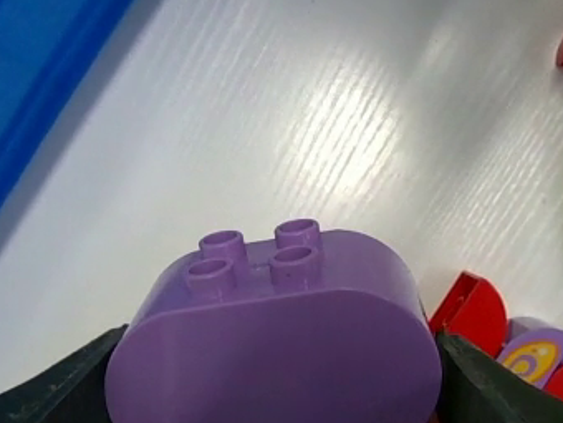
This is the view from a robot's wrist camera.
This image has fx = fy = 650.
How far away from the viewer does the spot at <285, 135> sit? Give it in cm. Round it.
about 26 centimetres
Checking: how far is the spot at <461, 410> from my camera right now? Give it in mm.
about 119 millimetres
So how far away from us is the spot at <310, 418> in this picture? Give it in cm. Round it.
about 12 centimetres
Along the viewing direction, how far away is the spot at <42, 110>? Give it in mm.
about 263 millimetres
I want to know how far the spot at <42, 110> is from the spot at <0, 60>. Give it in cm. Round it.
about 4 centimetres
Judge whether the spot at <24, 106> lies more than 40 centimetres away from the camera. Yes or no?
no
